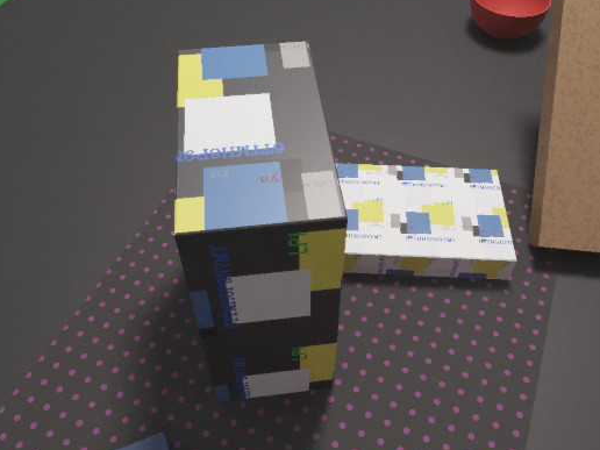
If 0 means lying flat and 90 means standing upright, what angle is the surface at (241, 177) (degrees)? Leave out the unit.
0
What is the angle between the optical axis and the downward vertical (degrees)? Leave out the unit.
38
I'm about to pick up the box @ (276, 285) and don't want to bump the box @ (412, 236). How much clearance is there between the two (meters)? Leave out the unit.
0.01
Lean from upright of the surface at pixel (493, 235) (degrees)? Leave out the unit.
90
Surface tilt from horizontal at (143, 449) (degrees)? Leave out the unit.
0
